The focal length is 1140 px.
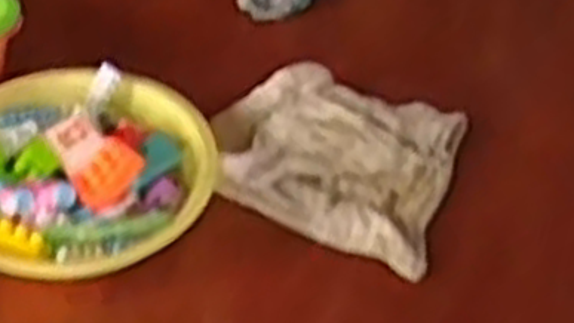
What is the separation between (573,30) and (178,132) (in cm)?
43.1

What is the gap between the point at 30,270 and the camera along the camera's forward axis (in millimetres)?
918

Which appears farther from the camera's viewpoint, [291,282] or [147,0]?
[147,0]

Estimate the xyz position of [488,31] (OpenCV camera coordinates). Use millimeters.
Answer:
(207, -135, 1209)

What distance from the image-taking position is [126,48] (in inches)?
53.71

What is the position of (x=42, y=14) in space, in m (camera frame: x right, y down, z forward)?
(-0.298, -0.180, 1.369)

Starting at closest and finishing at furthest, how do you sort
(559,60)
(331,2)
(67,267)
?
1. (67,267)
2. (559,60)
3. (331,2)

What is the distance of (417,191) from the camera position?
105.6 centimetres

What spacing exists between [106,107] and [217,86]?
0.30 metres

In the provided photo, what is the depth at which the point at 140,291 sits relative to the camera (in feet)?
3.19

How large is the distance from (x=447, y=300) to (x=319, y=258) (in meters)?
0.11

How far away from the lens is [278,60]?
129.1 cm

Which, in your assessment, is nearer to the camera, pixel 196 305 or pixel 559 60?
pixel 196 305

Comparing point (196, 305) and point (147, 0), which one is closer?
point (196, 305)

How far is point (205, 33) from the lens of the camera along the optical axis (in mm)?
1321

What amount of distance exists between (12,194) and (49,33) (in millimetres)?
481

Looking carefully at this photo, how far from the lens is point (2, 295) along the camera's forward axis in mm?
981

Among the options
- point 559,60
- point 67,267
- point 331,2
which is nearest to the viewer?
point 67,267

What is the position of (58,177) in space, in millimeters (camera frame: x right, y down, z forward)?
(-197, 14, 972)

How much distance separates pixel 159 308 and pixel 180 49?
465 mm

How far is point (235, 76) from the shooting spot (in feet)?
4.38

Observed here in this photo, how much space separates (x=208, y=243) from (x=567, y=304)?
298 mm

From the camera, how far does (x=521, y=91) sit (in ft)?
3.73
